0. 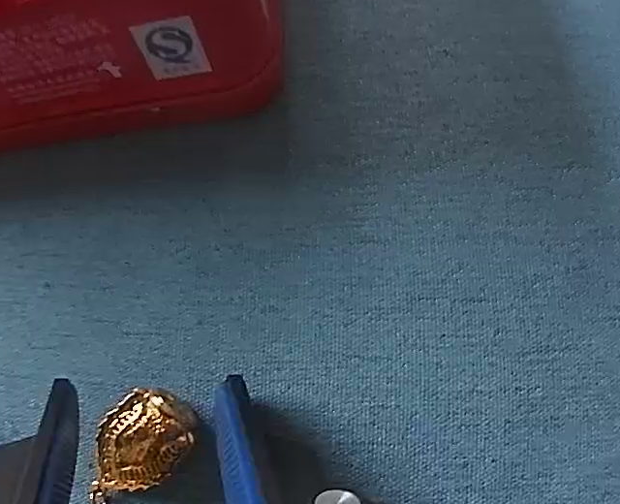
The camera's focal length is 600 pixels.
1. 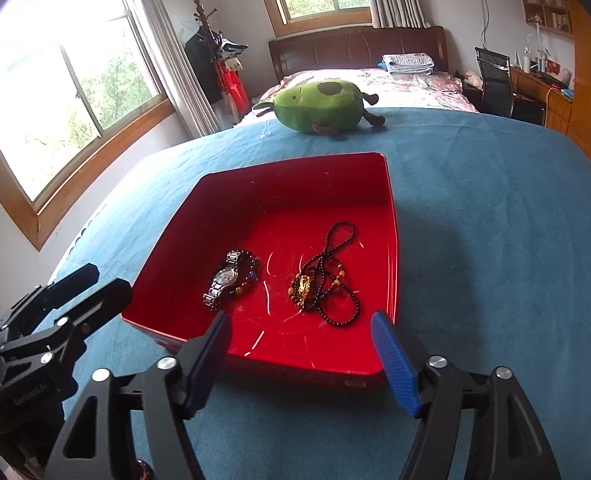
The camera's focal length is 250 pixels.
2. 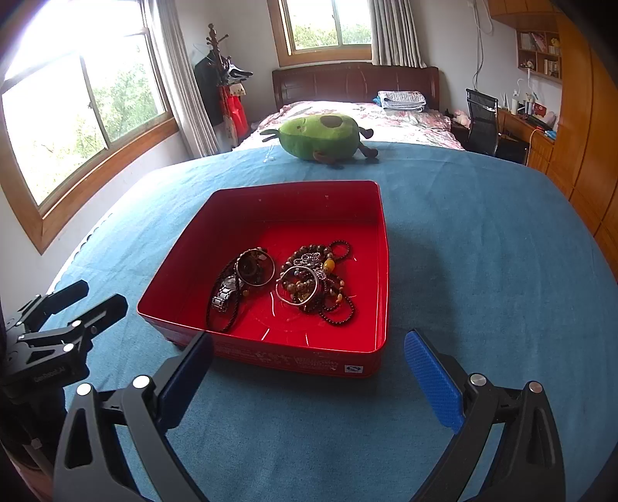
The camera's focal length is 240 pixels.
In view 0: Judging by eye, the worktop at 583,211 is 13.7 centimetres from the camera.
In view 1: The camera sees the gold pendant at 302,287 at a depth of 23.5 centimetres.
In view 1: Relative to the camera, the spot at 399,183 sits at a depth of 30.8 centimetres.
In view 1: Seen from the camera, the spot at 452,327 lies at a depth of 17.3 centimetres.
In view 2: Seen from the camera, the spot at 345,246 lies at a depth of 31.2 centimetres.
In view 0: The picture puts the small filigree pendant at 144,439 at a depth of 11.6 centimetres.
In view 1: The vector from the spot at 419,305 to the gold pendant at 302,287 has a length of 11.2 centimetres.
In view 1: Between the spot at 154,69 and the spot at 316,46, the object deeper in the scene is the spot at 316,46.
